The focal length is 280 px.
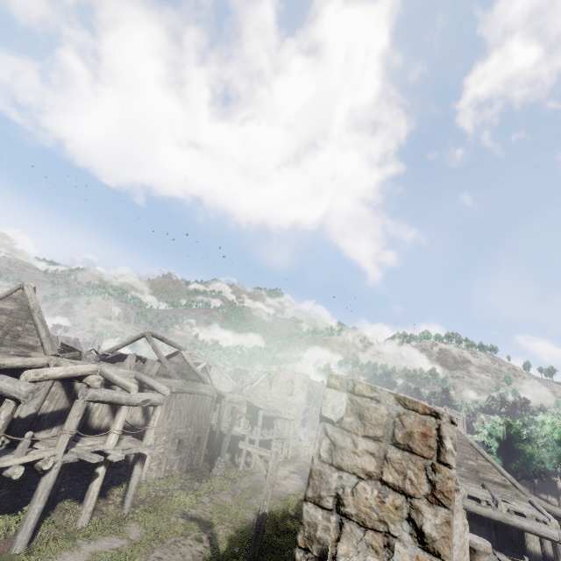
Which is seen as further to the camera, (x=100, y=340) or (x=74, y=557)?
(x=100, y=340)

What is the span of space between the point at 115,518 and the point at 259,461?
25.8 ft

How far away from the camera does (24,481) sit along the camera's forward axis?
10.9 metres

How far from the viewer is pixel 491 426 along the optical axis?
26.3 metres

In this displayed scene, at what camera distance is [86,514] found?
11.0 meters

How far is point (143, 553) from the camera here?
10.2 meters

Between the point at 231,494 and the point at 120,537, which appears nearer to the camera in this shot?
the point at 120,537

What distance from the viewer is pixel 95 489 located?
1130 centimetres

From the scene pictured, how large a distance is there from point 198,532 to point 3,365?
10.7 meters

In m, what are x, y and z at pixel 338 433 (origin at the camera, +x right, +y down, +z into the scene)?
(0.60, 1.58, 2.90)

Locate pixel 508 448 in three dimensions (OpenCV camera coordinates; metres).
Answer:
(20.85, 15.33, 25.61)

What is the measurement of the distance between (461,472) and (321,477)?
67.9ft

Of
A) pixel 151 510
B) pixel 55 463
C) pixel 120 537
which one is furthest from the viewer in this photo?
pixel 151 510

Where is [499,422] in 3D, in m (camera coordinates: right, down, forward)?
(21.25, 13.75, 27.25)

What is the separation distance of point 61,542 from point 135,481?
3821 mm

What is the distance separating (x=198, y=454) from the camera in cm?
2200

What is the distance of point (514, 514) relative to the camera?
14.4m

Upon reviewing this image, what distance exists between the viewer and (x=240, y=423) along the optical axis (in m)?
28.8

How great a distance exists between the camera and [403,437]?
2771 millimetres

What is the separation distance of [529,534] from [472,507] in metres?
4.01

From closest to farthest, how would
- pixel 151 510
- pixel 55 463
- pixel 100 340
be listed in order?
1. pixel 55 463
2. pixel 151 510
3. pixel 100 340

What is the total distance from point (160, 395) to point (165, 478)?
7.30 meters

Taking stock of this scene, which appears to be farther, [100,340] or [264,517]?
[100,340]
